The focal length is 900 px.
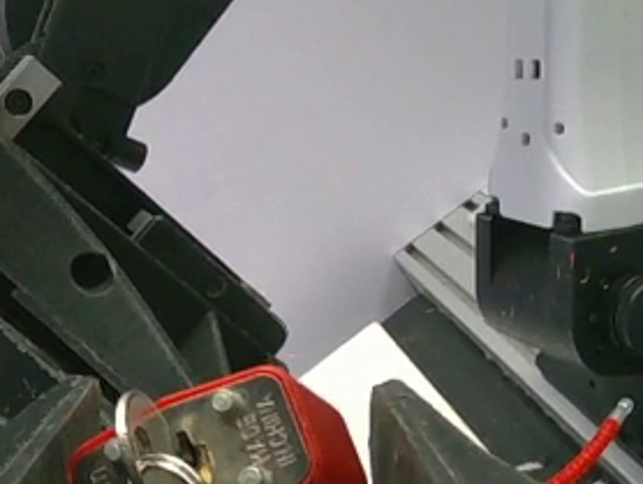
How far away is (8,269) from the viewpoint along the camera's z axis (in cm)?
17.3

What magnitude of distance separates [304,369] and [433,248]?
15.1 cm

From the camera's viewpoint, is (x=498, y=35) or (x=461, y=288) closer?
(x=461, y=288)

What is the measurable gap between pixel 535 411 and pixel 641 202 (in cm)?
21.1

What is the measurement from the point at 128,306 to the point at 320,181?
0.548 metres

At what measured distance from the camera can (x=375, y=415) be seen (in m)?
0.143

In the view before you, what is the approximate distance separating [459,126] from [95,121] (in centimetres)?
52.1

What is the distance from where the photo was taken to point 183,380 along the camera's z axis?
173mm

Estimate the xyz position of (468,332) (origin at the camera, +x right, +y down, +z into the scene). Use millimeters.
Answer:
(102, 64, 637)

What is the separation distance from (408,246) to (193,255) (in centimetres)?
55.5

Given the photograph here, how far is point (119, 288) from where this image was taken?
0.575 feet

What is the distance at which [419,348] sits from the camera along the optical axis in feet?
2.168

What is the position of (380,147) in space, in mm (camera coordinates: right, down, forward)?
(46, -75, 725)

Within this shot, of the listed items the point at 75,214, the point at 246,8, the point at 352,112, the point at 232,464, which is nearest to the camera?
the point at 232,464

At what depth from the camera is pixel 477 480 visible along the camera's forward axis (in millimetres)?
99

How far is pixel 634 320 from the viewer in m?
0.376

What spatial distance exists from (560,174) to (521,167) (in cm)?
2.2

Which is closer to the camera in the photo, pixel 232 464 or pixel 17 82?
pixel 232 464

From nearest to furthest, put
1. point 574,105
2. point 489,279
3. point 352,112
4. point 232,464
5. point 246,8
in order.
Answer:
point 232,464, point 574,105, point 489,279, point 246,8, point 352,112

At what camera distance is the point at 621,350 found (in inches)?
15.45

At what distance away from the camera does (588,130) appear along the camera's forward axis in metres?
0.372

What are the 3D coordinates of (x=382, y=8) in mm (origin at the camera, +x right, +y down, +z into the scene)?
(45, -175, 689)

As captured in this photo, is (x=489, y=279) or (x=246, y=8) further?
(x=246, y=8)
